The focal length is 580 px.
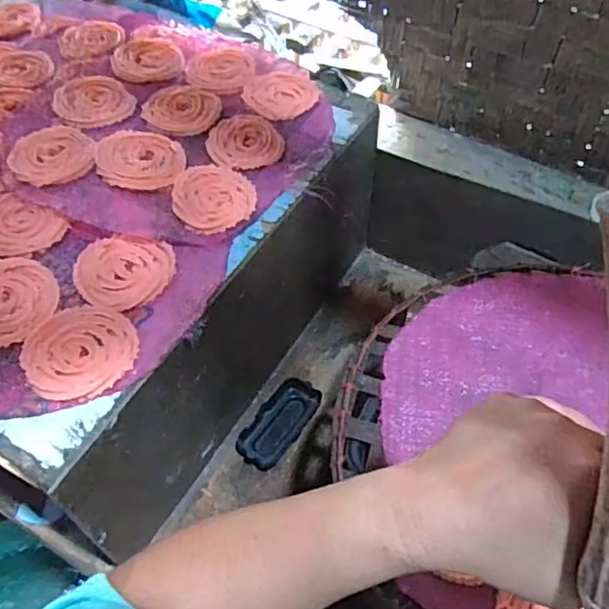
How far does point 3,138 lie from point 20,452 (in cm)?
35.0

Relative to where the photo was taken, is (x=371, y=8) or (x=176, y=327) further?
(x=371, y=8)

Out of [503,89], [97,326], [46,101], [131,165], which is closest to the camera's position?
[97,326]

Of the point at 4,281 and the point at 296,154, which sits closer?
the point at 4,281

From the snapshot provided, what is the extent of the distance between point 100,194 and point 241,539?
383mm

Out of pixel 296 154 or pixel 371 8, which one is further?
pixel 371 8

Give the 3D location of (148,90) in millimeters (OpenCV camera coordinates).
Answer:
(-176, -242, 656)

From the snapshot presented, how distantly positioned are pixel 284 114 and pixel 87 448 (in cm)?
41.5

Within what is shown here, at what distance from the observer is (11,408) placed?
1.434ft

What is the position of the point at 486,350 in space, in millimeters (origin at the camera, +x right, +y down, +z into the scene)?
(157, 40, 504)

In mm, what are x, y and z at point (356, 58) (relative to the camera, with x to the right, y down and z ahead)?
(87, -415, 981)

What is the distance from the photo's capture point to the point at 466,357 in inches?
19.71

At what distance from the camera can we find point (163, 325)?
48.2cm

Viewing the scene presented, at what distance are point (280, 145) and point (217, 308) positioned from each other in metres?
0.210

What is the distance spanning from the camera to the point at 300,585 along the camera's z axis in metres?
0.272

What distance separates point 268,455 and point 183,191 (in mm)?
306

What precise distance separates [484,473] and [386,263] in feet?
2.000

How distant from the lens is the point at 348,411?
46.7 centimetres

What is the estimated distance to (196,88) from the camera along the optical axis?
2.164 feet

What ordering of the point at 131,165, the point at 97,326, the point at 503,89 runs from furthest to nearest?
the point at 503,89 → the point at 131,165 → the point at 97,326

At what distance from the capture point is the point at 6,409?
436mm

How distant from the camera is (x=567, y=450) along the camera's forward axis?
23.3cm

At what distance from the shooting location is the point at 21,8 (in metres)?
0.801
